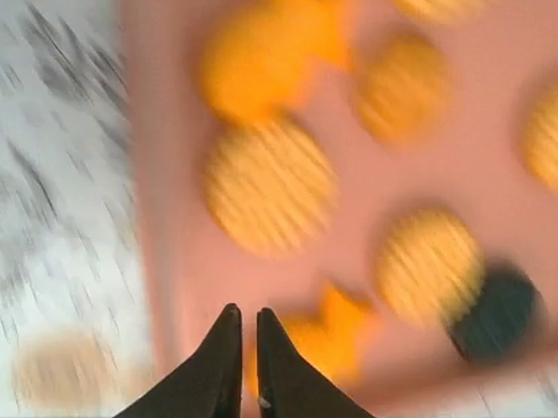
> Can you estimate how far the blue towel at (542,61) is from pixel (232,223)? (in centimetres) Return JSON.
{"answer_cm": null}
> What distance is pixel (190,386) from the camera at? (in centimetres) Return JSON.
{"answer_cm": 9.0}
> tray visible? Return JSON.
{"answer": true}
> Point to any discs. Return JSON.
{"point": [272, 184]}
